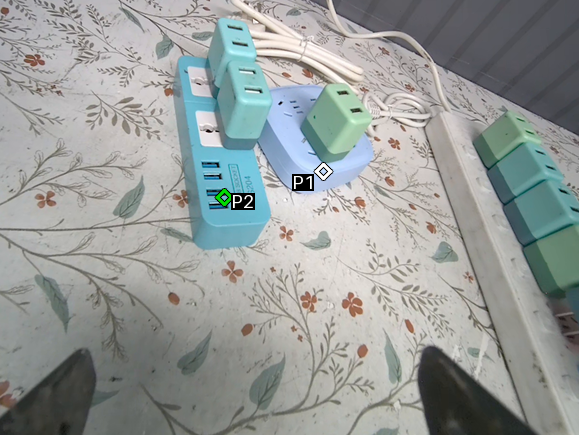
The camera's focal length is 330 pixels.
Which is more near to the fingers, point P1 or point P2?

Point P2.

